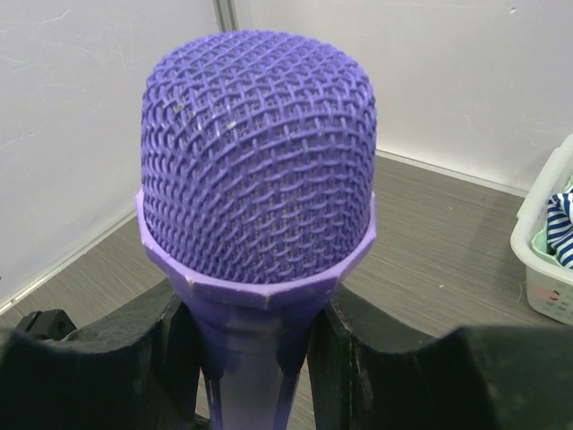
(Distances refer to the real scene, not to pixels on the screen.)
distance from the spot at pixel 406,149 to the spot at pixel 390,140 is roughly 1.3 inches
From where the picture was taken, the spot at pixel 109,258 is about 21.4 inches away.
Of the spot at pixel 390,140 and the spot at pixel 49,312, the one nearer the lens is the spot at pixel 49,312.
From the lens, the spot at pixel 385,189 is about 23.2 inches away.
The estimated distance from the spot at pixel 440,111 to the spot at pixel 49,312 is 23.4 inches.
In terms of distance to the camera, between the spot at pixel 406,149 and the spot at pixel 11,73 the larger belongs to the spot at pixel 406,149.
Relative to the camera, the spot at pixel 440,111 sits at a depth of 24.2 inches.
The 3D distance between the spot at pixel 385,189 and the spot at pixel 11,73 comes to 21.7 inches.
